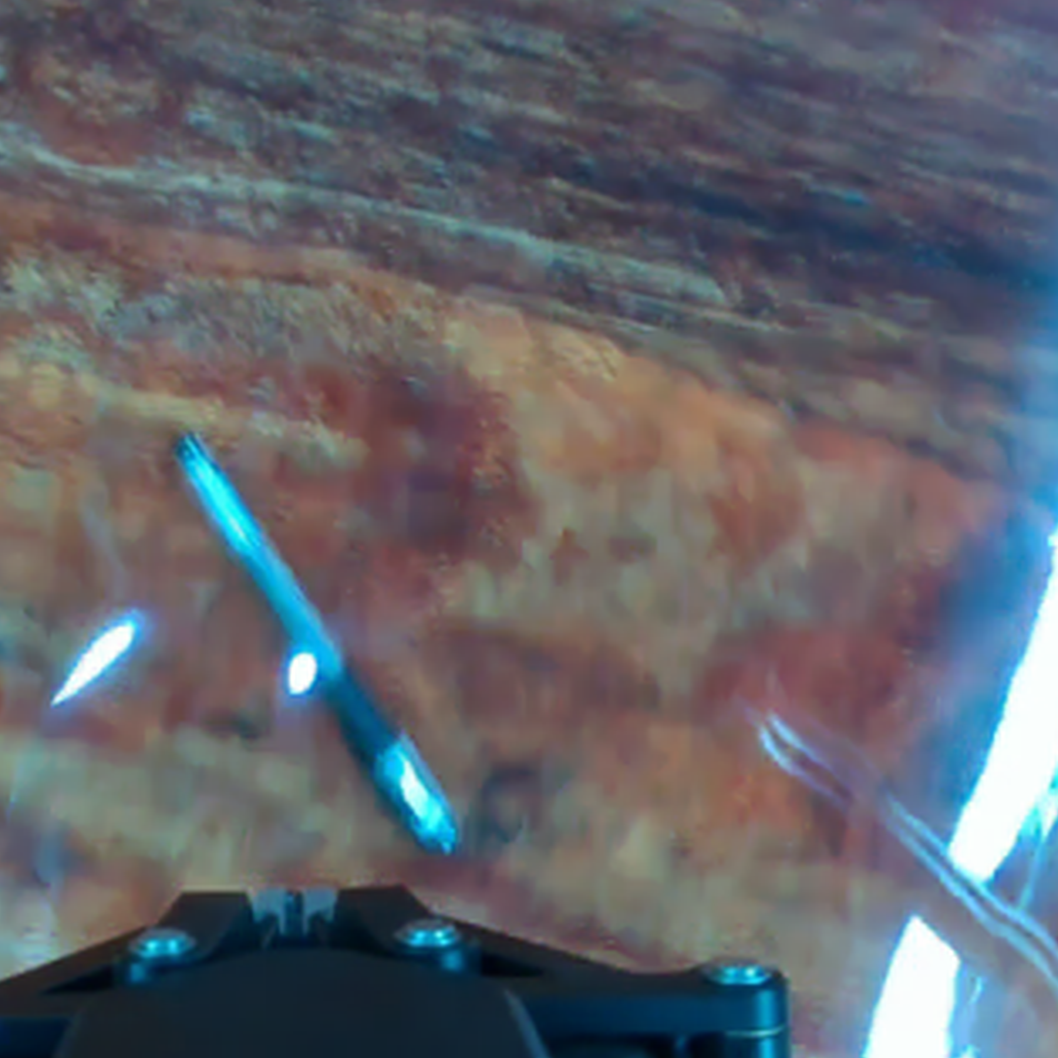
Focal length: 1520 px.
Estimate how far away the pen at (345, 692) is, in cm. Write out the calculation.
Actual size ~ 15.7 cm
Edges: (179, 443), (452, 852)
Apparent size = sqrt((452 - 179)**2 + (852 - 443)**2) = 492 px
Distance from the camera = focal length * actual size / apparent size = 1520 * 15.7 / 492 = 48.5 cm
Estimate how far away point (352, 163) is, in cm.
44.1
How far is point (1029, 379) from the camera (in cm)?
46.9
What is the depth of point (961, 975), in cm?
51.0
